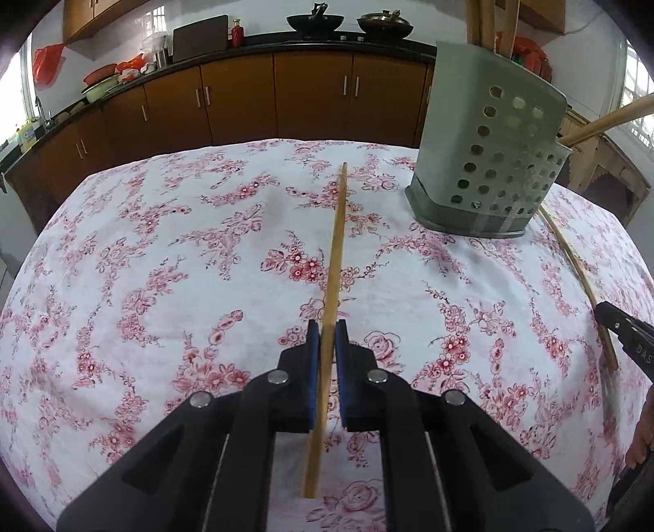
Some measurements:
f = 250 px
From the lens, the grey perforated utensil holder at (490, 163) is about 13.7 centimetres away.
Comparing the wooden chopstick at (335, 245) with point (319, 111), the nearer to the camera is the wooden chopstick at (335, 245).
Checking point (217, 184) against point (230, 358), the one with less depth is point (230, 358).
